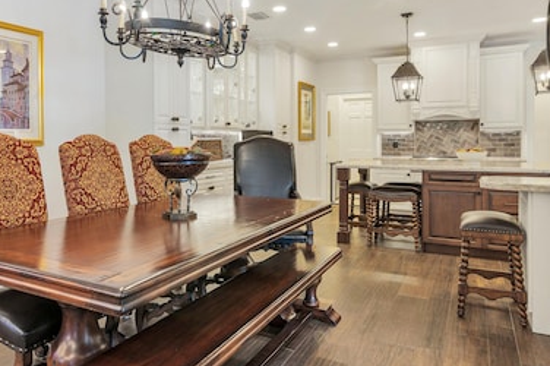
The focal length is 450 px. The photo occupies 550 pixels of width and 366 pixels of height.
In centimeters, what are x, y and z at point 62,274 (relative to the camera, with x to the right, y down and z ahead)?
(-65, 28, 135)

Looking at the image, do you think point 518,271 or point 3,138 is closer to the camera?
point 3,138

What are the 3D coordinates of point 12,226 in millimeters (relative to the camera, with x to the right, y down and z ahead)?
(-1247, 206, 2045)

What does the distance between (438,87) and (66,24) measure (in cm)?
521

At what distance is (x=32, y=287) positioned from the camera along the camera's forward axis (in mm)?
1399

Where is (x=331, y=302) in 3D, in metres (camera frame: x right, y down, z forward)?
(0.37, 0.81, 3.29)

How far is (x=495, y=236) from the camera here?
3252 millimetres

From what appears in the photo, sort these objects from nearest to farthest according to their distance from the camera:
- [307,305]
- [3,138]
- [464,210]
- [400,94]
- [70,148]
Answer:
[3,138] → [70,148] → [307,305] → [464,210] → [400,94]

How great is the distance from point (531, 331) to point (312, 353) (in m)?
1.35

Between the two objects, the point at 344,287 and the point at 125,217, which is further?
the point at 344,287

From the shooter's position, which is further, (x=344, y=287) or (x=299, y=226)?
(x=344, y=287)

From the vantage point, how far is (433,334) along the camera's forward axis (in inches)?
112

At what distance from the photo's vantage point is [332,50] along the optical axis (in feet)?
23.9

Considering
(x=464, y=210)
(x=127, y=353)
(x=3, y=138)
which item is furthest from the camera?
(x=464, y=210)

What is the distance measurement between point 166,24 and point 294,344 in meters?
1.86

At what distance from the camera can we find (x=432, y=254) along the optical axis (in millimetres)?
4777

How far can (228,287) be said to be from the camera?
2279 millimetres

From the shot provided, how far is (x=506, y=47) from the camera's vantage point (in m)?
6.71

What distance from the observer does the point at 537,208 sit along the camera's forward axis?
290cm

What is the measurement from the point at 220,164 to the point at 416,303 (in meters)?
3.05

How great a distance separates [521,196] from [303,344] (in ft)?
6.23

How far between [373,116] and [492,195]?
3491 millimetres

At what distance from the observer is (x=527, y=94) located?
22.1 feet
